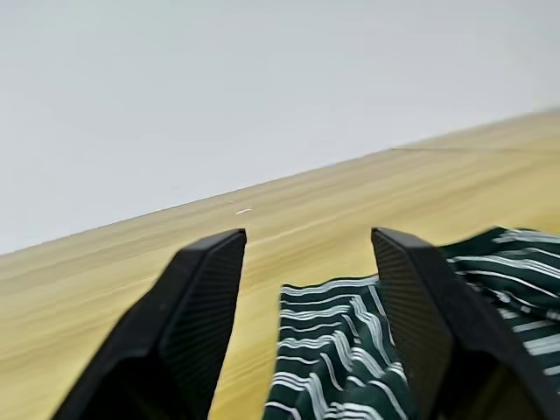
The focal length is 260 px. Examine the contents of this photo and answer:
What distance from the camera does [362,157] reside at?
0.754 metres

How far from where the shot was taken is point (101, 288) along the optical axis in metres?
0.362

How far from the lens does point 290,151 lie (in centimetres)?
66.8

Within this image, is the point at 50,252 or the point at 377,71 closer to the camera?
the point at 50,252

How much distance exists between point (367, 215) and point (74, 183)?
0.562m

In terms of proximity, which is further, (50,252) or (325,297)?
(50,252)

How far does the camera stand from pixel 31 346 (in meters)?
0.281

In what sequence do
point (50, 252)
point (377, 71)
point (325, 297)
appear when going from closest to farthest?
point (325, 297)
point (50, 252)
point (377, 71)

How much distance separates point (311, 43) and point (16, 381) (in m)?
0.727

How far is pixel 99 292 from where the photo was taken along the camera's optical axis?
1.155ft

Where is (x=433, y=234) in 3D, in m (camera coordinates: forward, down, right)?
(0.332, 0.012, 0.182)

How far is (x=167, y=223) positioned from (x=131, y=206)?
4.20 inches

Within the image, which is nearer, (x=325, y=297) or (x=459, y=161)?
(x=325, y=297)

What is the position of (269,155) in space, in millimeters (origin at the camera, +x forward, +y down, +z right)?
(651, -171, -46)

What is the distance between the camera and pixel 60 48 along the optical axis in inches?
17.58

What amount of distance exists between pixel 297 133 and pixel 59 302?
1.827ft

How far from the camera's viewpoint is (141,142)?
0.541 m

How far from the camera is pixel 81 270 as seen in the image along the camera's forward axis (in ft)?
1.388

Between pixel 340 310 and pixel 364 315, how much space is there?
21mm

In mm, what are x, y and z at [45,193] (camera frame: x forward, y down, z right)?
(512, -60, -469)

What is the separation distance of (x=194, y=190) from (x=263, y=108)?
9.80 inches

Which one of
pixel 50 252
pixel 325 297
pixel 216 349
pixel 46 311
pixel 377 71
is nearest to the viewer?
pixel 216 349

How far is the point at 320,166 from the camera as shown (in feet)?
2.348
